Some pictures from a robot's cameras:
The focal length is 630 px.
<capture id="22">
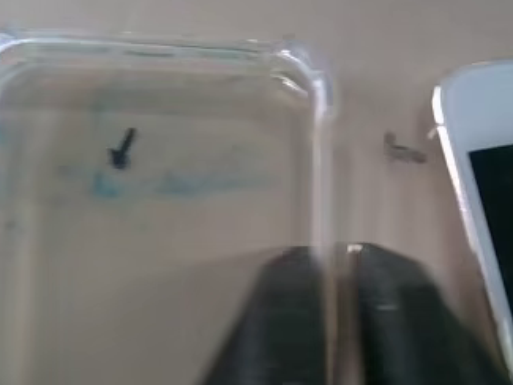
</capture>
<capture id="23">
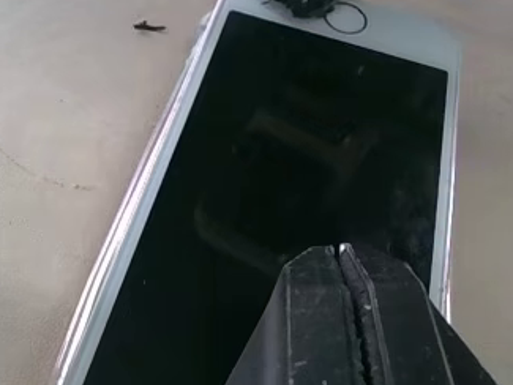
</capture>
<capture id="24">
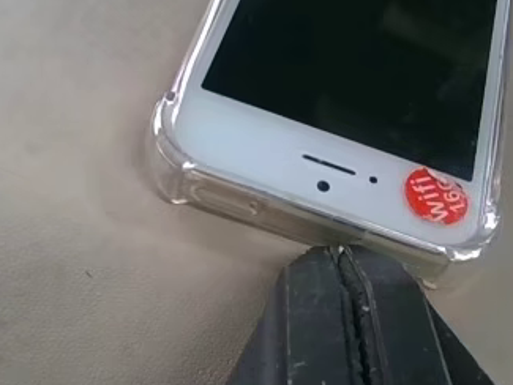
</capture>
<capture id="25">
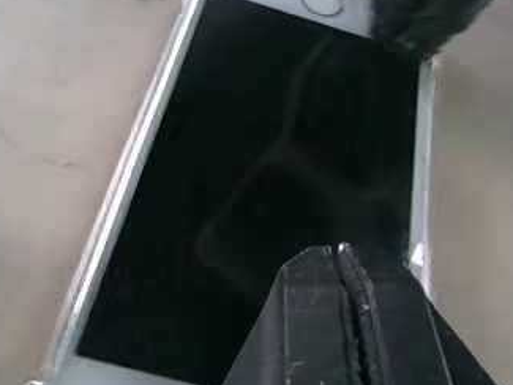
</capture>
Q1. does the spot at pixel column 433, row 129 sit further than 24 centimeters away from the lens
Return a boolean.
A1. false

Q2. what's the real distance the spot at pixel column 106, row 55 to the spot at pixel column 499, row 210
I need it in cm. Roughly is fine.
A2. 9 centimeters

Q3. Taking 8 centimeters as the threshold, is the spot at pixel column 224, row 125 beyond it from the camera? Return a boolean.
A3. true

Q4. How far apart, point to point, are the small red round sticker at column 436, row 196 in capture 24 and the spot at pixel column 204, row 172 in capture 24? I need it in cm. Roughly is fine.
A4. 4 centimeters

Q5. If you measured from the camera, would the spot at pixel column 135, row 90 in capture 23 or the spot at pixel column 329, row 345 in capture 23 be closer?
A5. the spot at pixel column 329, row 345 in capture 23

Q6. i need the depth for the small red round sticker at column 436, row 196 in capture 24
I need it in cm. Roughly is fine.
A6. 11 centimeters

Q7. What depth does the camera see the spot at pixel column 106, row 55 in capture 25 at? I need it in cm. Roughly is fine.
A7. 13 centimeters

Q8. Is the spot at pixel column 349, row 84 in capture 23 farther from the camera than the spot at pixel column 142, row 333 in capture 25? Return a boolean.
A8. true

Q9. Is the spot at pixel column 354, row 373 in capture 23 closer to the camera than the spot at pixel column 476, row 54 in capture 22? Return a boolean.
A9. true

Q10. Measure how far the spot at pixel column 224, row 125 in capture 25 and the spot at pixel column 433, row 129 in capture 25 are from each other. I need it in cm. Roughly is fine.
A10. 4 centimeters

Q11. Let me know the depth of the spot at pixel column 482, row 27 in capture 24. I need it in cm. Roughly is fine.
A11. 13 centimeters

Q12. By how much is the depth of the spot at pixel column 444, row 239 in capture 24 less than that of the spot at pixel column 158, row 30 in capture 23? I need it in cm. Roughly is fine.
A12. 5 centimeters

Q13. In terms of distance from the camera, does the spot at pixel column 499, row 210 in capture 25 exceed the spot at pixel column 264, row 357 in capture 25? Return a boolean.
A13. true

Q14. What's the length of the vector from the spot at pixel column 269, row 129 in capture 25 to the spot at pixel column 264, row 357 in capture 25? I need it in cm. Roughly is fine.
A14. 6 centimeters

